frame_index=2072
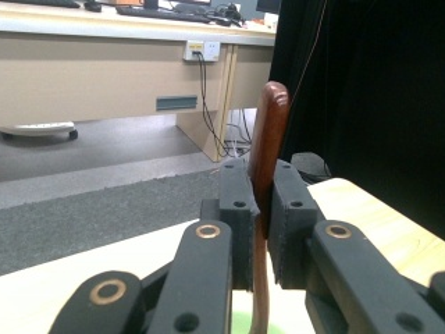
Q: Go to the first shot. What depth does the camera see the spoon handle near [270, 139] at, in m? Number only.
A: 0.09
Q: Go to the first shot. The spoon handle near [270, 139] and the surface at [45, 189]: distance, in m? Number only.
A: 1.52
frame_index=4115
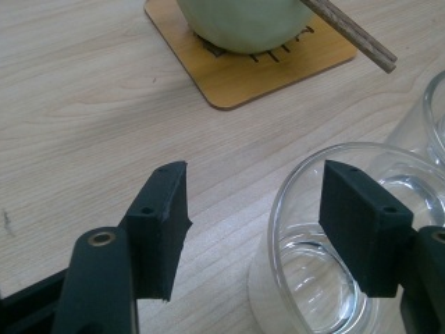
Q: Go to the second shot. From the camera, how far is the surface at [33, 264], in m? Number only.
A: 0.16
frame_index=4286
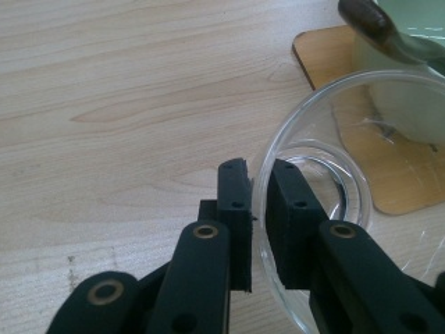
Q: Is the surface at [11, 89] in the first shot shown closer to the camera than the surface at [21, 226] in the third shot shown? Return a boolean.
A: False
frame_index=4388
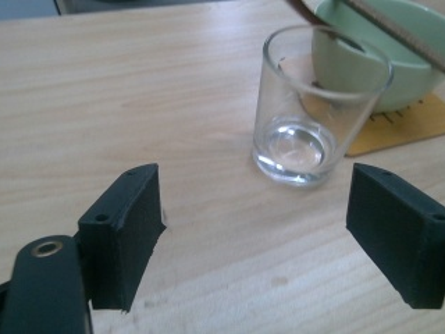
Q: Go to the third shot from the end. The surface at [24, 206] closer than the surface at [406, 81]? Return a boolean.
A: True
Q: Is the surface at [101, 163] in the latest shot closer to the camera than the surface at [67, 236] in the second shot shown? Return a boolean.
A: False
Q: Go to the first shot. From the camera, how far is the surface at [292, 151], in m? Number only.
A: 1.56
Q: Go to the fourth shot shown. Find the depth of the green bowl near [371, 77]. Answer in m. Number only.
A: 0.21
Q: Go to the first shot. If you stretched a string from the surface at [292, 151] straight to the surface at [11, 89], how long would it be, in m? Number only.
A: 1.24
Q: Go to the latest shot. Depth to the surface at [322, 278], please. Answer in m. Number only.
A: 0.17
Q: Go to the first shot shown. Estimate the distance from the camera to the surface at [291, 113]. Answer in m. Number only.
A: 1.43
